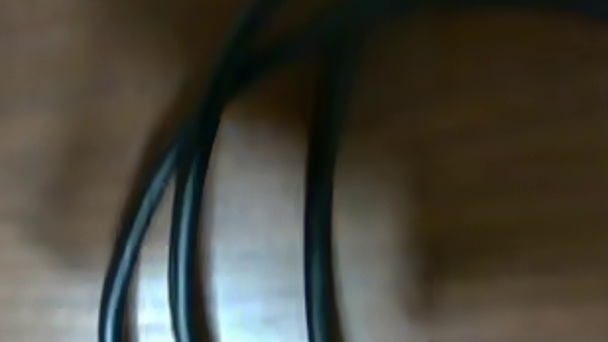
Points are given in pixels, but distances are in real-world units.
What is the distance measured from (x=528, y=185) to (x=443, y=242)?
16mm

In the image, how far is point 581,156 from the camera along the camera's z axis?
0.358 feet

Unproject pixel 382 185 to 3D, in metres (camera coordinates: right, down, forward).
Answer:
(0.012, 0.003, 0.110)

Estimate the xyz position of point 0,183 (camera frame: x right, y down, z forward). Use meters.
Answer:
(-0.055, 0.002, 0.109)

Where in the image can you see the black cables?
(325,262)

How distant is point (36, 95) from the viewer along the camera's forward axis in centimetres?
10.5

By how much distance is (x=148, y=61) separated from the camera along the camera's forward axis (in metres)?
0.104

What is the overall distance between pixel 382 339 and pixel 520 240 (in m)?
0.028

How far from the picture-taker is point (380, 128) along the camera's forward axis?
0.107m

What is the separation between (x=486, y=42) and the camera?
0.104 m

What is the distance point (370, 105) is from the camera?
107 millimetres

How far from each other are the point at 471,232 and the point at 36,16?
0.264 ft

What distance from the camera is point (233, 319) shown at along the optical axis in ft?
0.381

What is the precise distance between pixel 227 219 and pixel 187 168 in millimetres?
11

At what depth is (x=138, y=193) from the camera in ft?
0.360
